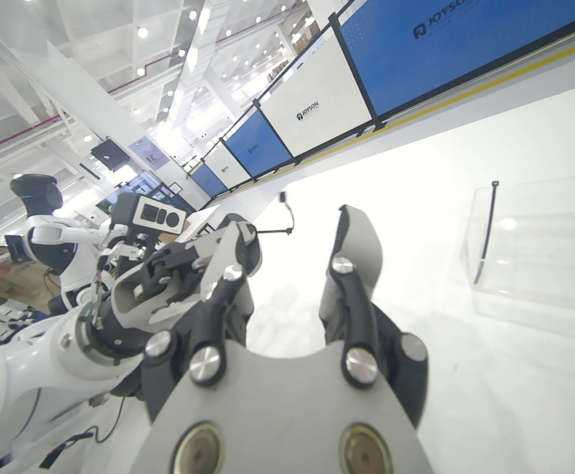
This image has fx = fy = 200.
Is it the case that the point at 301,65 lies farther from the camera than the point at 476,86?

yes

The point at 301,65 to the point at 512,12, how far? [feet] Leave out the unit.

5.4

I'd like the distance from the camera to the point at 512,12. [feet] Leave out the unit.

4.2

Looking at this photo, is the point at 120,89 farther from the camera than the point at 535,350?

yes

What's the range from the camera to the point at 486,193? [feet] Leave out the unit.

0.8

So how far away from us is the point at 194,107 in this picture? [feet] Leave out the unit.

15.6

